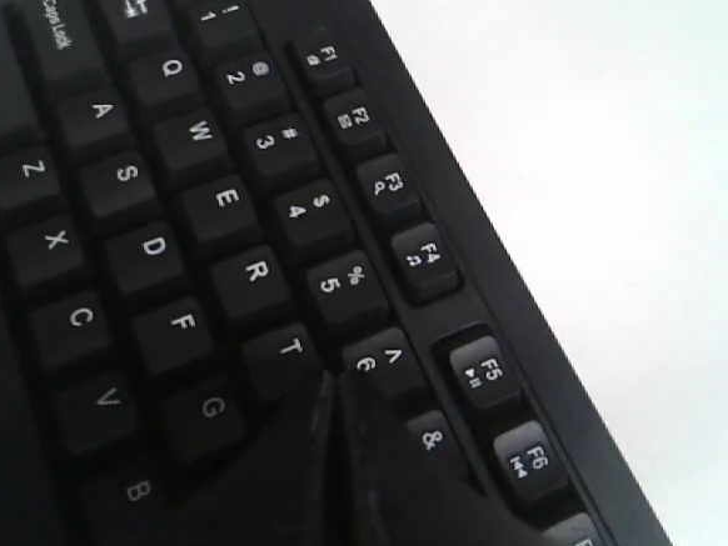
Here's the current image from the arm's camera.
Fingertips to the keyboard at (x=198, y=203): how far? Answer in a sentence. Distance from the claw tips to the keyboard at (x=198, y=203) is estimated at 2.5in.
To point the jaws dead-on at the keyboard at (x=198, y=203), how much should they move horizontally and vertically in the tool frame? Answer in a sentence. The in-plane displacement from the gripper axis to the keyboard at (x=198, y=203) amounts to 1.2in to the left and 1.5in up.
